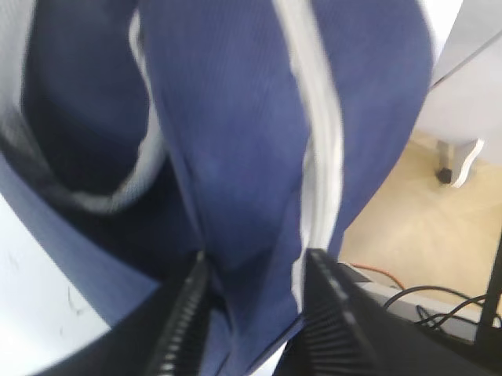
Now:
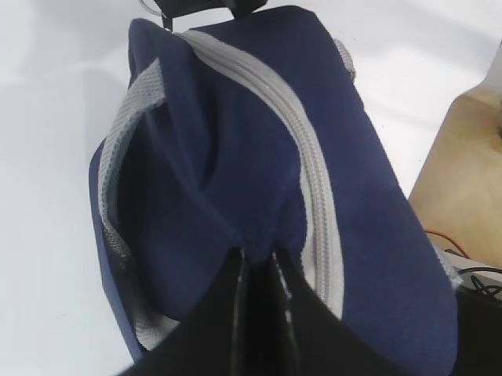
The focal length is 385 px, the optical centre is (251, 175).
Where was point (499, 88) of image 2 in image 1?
[435, 132]
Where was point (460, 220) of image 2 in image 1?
[402, 258]
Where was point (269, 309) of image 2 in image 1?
on the gripper
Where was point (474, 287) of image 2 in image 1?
[418, 318]
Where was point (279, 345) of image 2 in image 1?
on the gripper
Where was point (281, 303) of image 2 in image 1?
on the gripper
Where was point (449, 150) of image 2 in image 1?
[390, 188]
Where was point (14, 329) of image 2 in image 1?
out of view
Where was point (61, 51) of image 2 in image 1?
out of view
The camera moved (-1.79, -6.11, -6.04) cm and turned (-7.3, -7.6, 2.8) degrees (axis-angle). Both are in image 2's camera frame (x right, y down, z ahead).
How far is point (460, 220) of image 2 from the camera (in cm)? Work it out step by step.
Same point in image 1: (402, 258)
Lens distortion: small
With the camera's turn undone = (402, 258) rotated by (7.3, 7.6, -2.8) degrees = (464, 202)
Disparity in y = 202 − 220 = -18 px
Pixels from centre = 202 − 175 = 27 px
Depth = (focal length × move down − pixels from centre × move ahead) ÷ disparity = (385 × (-6.11) − 27 × (-6.04)) ÷ (-18) = (-2352.35 − (-163.08)) ÷ (-18) = -2189.27 ÷ (-18) = 121.6 cm
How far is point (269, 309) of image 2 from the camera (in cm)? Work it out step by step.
Same point in image 1: it moves with the camera, so can't triangulate
Depth by eye ≈ 9.6 cm
